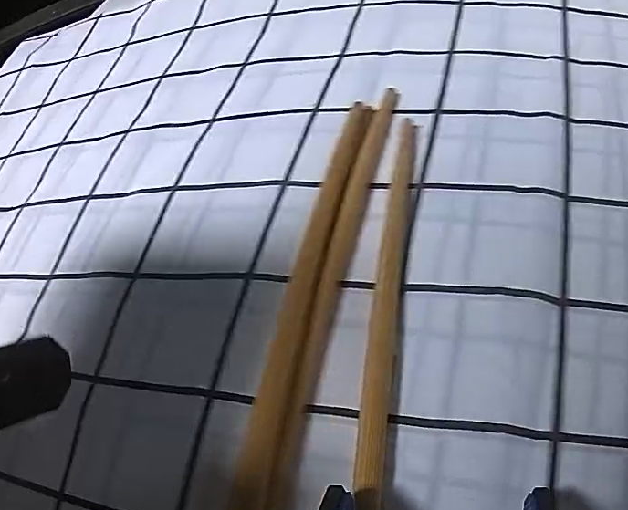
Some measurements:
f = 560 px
| the spot at (113, 318) camera depth | 7.3 inches. |
| the spot at (243, 231) to the spot at (103, 28) straight line | 9.1 inches. |
| closest between the spot at (335, 225) and the spot at (333, 13) | The spot at (335, 225). |
| the spot at (604, 445) depth (from camera) | 4.6 inches. |
| camera-to-spot at (243, 231) distance | 7.4 inches. |
| depth to the spot at (103, 28) | 13.0 inches. |
| estimated depth of the spot at (234, 88) | 9.7 inches. |
